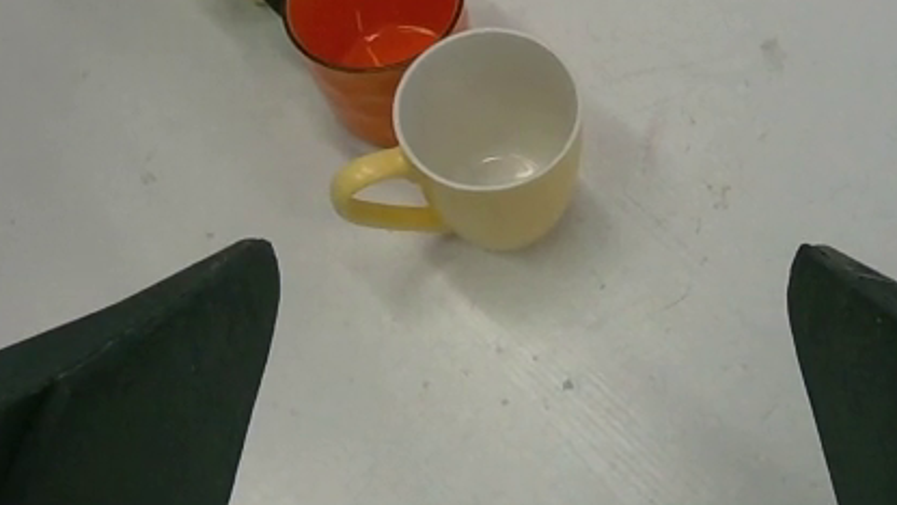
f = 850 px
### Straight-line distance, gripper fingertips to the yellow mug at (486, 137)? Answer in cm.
29.7 cm

